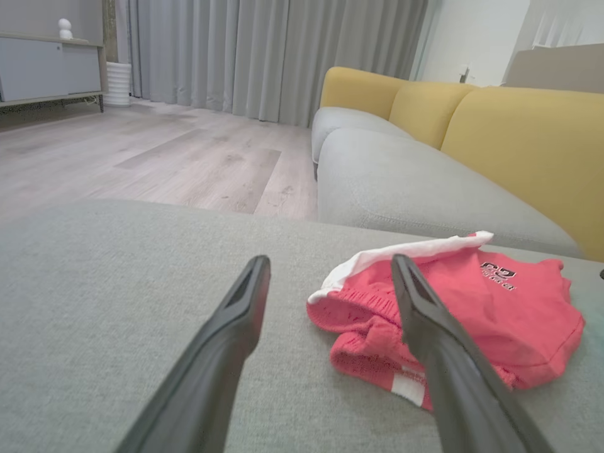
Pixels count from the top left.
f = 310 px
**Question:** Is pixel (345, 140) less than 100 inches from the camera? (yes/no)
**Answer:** yes

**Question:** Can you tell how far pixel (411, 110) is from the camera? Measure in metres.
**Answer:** 2.088 metres

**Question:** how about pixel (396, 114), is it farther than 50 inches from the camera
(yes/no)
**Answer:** yes

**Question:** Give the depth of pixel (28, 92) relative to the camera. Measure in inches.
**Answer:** 72.4 inches

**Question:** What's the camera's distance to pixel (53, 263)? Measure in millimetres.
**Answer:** 275 millimetres

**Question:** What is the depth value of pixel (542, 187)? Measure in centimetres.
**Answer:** 82.8 centimetres

